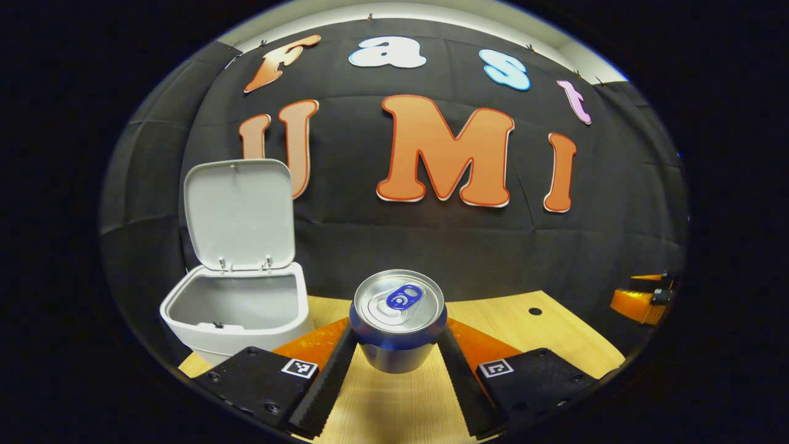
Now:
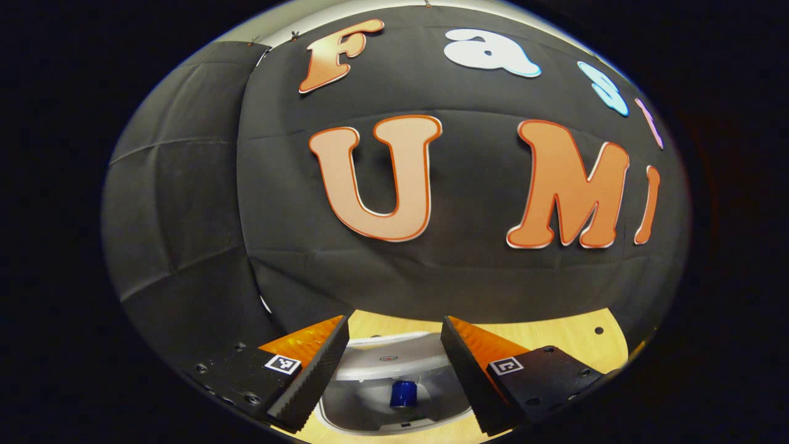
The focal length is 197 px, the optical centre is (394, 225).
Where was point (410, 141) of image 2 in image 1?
[298, 118]
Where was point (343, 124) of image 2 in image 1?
[263, 113]
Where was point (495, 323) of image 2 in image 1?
hidden
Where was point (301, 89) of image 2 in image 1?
[245, 89]
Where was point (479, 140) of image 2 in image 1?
[352, 116]
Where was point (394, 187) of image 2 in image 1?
[287, 156]
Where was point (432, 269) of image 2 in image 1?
[317, 228]
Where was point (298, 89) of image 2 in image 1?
[244, 89]
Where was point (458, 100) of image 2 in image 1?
[343, 90]
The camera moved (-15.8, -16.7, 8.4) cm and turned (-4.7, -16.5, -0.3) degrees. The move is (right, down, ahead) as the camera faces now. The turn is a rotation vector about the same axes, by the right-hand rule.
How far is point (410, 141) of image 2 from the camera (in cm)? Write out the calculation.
Same point in image 1: (298, 118)
Lens distortion: too large to triangulate
Depth ≈ 37.0 cm
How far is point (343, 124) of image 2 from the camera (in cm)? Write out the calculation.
Same point in image 1: (263, 113)
Lens distortion: too large to triangulate
Depth ≈ 41.0 cm
